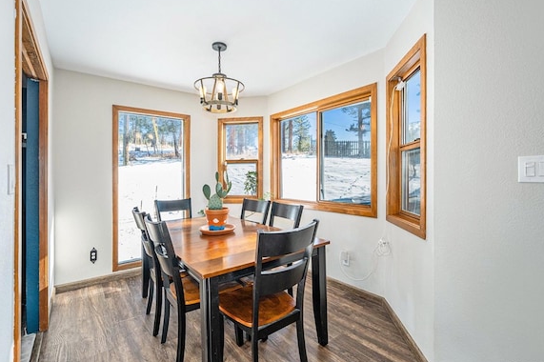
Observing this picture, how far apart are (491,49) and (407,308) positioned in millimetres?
1803

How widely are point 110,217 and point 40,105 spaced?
4.89ft

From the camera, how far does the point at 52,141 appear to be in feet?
8.95

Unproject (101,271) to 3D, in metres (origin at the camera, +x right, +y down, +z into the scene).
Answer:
(-1.97, 1.04, 3.15)

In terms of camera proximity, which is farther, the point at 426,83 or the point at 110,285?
the point at 110,285

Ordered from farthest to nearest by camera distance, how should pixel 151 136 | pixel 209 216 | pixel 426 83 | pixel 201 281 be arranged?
pixel 151 136
pixel 209 216
pixel 426 83
pixel 201 281

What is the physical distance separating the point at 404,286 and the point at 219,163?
2.85 meters

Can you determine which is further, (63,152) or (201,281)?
(63,152)

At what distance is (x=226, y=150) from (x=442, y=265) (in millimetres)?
3159

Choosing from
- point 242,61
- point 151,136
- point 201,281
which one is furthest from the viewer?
point 151,136

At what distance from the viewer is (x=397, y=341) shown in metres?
2.10

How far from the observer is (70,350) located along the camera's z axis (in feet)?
6.44

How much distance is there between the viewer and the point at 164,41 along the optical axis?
7.76 ft

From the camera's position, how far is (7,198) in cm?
107

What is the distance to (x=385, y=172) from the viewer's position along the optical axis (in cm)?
264

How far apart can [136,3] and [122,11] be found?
18cm

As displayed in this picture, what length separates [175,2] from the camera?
6.02ft

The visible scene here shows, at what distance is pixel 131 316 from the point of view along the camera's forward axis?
242 cm

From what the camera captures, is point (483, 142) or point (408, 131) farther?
point (408, 131)

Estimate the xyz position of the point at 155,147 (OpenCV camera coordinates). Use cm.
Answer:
(-157, -46, 366)

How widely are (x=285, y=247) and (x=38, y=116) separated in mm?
2242

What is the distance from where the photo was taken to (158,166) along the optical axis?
368 centimetres

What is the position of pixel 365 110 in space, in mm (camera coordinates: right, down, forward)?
(983, -753, 2915)
